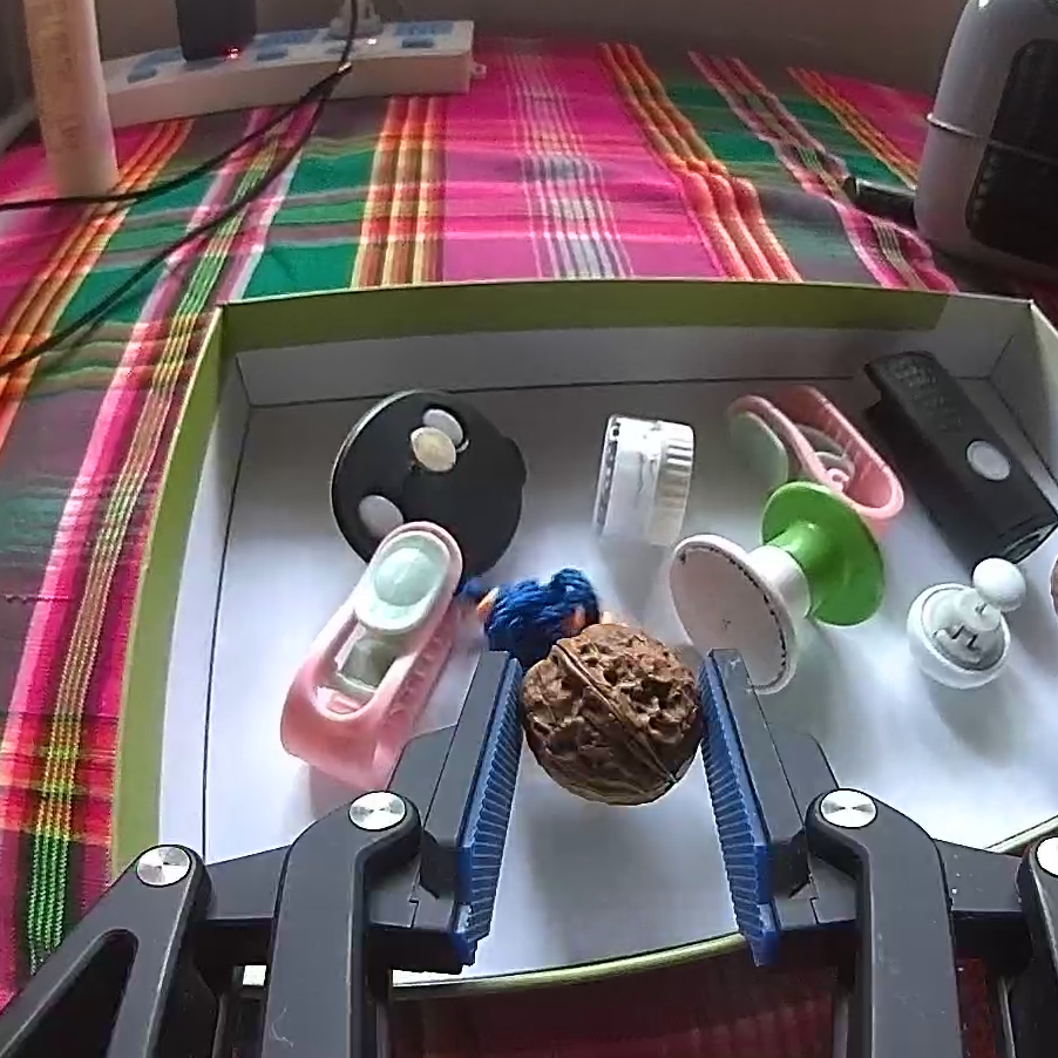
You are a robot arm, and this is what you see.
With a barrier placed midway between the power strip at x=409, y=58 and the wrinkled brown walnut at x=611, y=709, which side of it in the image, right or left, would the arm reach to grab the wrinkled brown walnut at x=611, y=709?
Right

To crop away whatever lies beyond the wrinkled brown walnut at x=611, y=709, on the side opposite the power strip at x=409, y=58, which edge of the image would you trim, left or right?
Right

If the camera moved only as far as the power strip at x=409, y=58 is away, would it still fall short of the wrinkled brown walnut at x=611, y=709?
No

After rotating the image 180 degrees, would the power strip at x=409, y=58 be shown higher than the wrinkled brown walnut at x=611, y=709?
No

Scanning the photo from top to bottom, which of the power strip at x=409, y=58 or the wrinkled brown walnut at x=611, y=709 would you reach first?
The power strip

